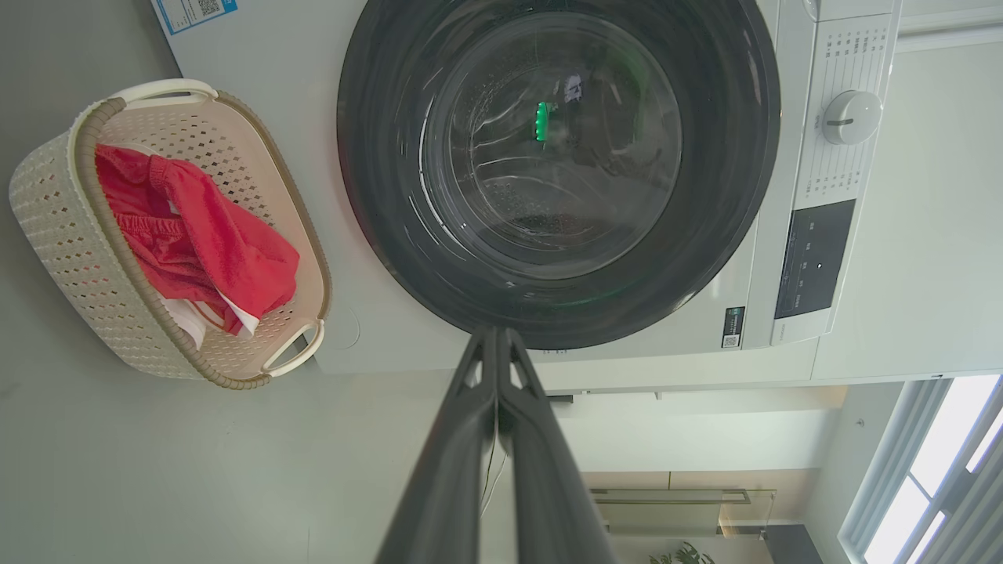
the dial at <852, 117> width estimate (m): 0.056
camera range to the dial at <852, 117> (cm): 39.6
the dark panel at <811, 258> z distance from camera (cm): 46.7
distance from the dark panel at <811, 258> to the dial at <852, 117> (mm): 163
